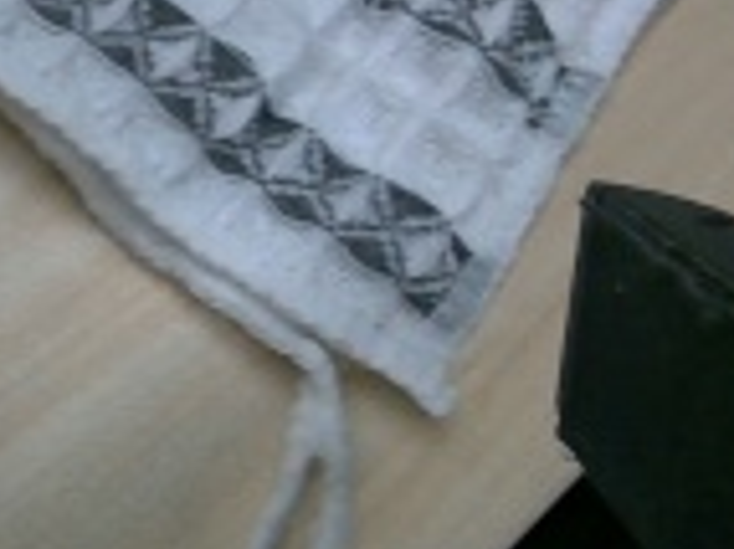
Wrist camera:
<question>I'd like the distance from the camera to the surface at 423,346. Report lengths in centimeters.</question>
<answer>I'd estimate 13.5cm.</answer>
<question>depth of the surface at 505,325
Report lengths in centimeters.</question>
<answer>Around 14.0cm.</answer>
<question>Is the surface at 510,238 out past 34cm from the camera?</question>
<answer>Nope</answer>
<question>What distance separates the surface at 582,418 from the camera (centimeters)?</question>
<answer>9.9cm from the camera.</answer>
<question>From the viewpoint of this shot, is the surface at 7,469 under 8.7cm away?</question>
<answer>Nope</answer>
